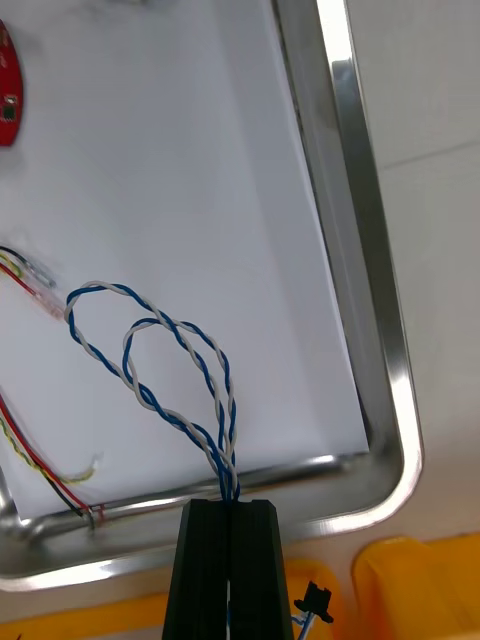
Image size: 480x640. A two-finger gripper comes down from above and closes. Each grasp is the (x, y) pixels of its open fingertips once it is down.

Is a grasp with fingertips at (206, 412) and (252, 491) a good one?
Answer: Yes

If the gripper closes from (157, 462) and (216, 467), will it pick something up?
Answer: No

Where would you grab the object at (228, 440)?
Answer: [[196, 455], [256, 460]]

